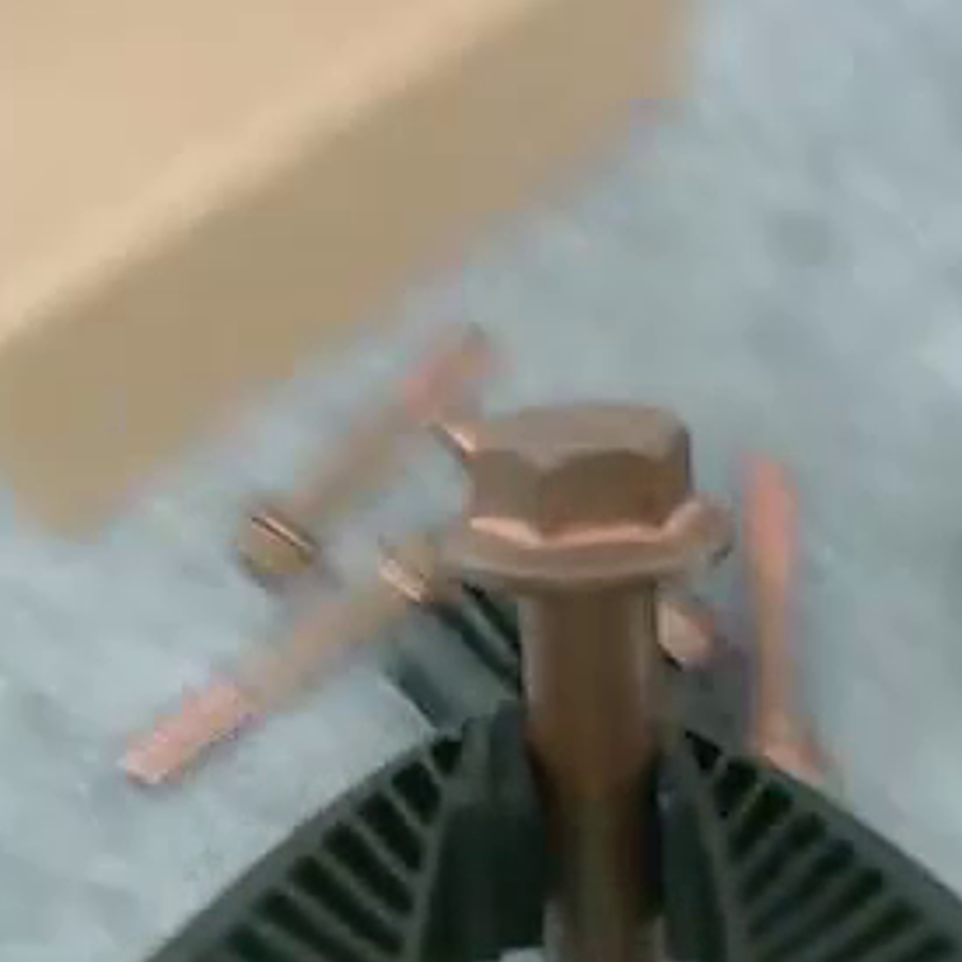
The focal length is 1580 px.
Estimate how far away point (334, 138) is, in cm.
30.7
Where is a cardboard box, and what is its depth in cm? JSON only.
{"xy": [120, 8], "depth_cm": 40.6}
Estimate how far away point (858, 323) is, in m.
0.370
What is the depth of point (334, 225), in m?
0.326
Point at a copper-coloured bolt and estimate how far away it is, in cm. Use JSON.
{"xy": [278, 540], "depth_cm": 32.4}
